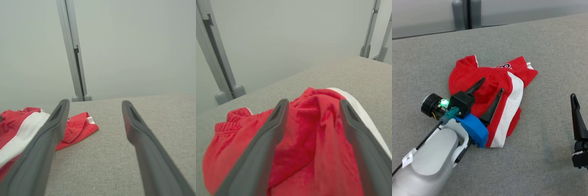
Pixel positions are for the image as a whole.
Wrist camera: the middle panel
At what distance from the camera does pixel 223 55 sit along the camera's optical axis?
0.51 metres

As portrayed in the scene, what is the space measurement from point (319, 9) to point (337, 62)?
1.168 ft

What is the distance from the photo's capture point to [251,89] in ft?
2.08

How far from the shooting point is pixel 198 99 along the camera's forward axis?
1.732 ft

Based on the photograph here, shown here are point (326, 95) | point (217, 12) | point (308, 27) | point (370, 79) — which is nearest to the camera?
point (326, 95)

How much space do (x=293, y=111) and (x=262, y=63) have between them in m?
0.53

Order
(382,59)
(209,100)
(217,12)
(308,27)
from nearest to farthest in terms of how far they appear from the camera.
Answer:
1. (217,12)
2. (209,100)
3. (308,27)
4. (382,59)

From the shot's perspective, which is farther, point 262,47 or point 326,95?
point 262,47

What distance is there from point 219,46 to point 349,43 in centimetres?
79.2

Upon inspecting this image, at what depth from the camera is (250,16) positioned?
493 mm

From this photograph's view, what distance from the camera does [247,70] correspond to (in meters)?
0.58

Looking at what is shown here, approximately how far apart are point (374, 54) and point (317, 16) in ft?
2.13

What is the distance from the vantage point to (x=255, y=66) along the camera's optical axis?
596 millimetres

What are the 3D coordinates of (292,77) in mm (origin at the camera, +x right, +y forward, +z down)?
(-2, 378, -56)

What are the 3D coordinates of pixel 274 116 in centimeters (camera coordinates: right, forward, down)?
(-1.2, 9.1, 1.2)

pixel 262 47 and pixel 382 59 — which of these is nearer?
pixel 262 47

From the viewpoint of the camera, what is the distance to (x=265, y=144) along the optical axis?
73mm

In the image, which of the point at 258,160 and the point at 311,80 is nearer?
the point at 258,160

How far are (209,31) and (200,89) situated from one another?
198mm

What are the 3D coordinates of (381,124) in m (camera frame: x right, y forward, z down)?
(0.146, 0.203, 0.045)

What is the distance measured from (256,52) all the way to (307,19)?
292 mm

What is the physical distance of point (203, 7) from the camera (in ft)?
1.38

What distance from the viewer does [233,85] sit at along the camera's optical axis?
583 mm
